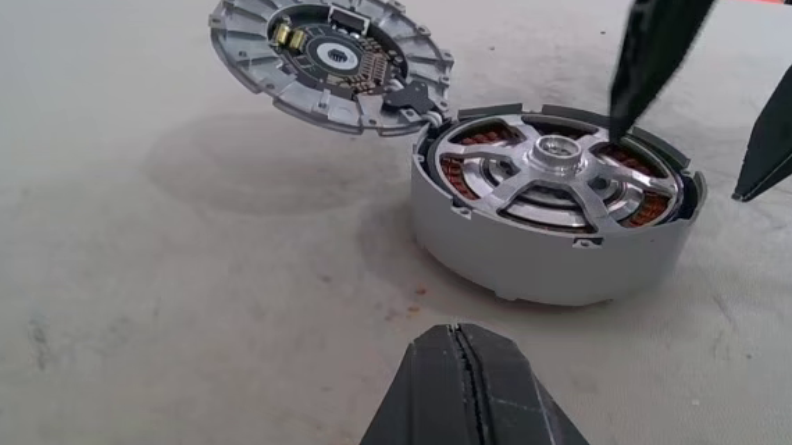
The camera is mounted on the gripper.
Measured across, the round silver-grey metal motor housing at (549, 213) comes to 8.4 cm.
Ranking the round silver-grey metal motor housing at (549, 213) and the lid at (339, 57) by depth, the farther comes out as the lid.
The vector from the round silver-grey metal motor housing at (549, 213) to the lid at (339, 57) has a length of 9.7 cm.
